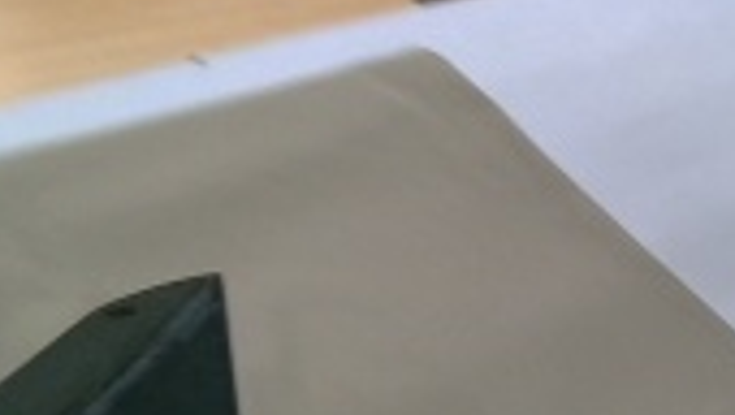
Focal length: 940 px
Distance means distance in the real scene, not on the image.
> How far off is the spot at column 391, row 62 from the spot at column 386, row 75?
0.7 cm
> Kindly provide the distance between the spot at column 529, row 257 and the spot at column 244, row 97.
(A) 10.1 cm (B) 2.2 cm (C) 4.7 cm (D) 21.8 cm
A
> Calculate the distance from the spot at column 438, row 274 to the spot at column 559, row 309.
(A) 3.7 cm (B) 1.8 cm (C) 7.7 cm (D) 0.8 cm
A
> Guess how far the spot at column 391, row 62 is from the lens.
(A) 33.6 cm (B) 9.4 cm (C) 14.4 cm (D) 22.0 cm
A
